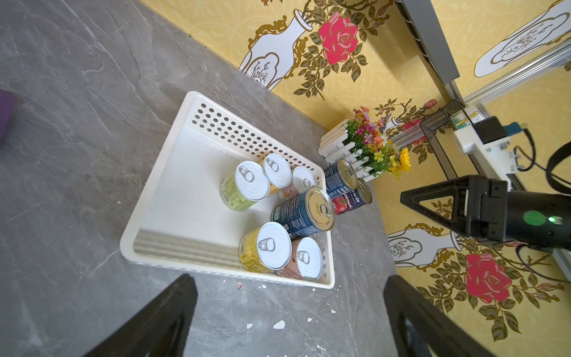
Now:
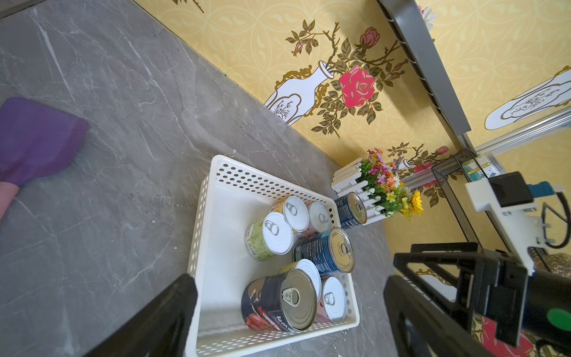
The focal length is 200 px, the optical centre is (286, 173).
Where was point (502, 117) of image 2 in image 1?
[492, 61]
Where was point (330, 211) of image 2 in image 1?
[318, 178]
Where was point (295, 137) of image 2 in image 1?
[277, 103]
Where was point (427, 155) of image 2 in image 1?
[416, 110]
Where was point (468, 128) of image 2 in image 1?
[457, 75]
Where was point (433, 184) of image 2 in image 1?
[422, 140]
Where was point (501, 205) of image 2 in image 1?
[484, 143]
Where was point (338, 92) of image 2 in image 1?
[319, 46]
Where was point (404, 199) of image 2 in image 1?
[392, 157]
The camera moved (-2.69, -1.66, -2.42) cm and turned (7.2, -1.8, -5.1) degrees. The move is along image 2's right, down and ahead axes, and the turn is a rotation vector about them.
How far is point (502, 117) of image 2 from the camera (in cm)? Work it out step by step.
Same point in image 1: (492, 61)
Lens distortion: small, but non-square pixels can throw off triangulation
Estimated depth ≈ 67.5 cm
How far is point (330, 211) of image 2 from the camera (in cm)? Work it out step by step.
Same point in image 1: (318, 178)
Lens distortion: small
Without the rotation = (318, 178) rotated by (-7.2, 1.8, 5.1) degrees = (323, 207)
Disparity in x = 323 - 330 = -7 px, too small to triangulate
Estimated depth ≈ 52.5 cm
